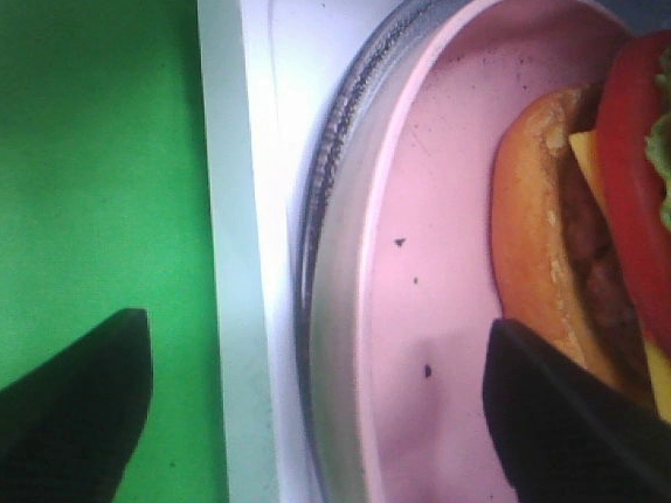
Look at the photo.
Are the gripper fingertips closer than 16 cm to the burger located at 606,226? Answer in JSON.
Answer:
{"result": true}
